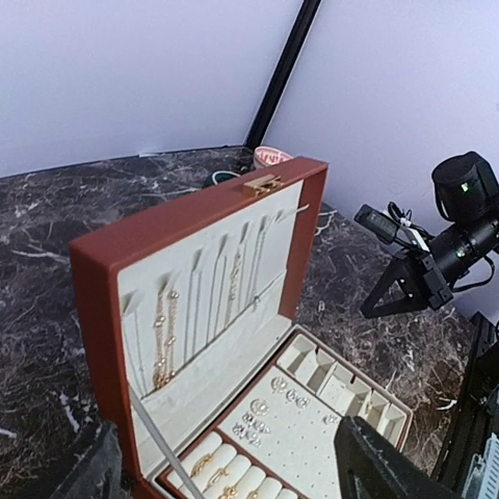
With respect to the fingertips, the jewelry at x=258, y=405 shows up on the right side of the frame.
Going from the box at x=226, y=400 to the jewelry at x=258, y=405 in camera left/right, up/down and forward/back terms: 2.6 centimetres right, 0.6 centimetres down and 0.1 centimetres forward.
